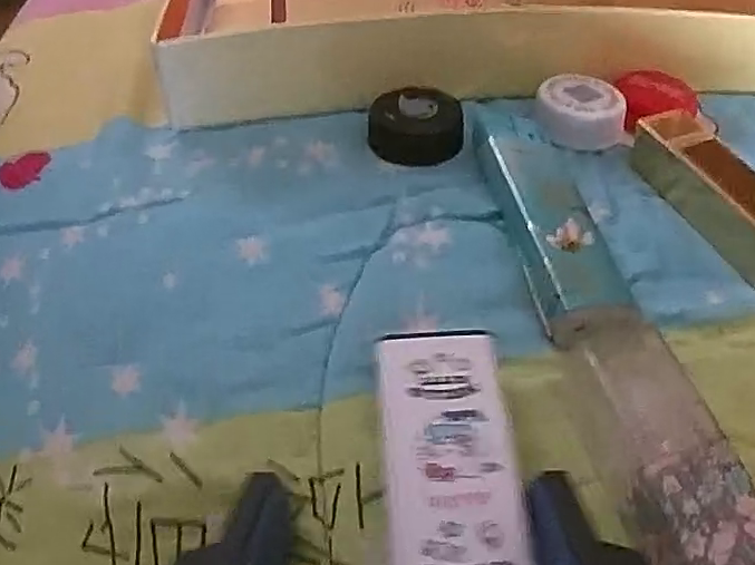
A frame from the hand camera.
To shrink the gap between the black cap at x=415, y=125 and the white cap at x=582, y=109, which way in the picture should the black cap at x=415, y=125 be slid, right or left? right
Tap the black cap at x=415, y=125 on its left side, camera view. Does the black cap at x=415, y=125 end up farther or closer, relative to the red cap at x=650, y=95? closer
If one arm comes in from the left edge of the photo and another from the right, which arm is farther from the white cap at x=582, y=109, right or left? left
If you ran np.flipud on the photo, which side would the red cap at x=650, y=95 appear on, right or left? right
